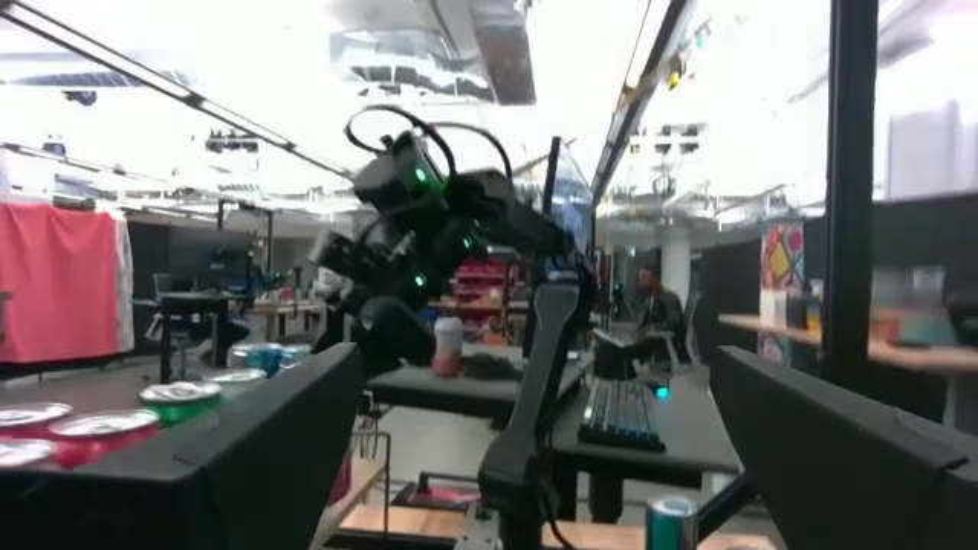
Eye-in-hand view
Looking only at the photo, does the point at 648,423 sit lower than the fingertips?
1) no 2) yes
2
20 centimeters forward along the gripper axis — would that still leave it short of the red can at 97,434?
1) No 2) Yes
1
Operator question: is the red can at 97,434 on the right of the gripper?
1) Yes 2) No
2
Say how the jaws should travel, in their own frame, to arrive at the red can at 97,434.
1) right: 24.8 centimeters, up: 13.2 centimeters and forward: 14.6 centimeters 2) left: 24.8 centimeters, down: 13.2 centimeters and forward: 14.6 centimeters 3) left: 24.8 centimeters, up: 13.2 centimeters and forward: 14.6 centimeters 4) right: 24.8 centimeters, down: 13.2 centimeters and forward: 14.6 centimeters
2
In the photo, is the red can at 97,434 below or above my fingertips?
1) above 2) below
2
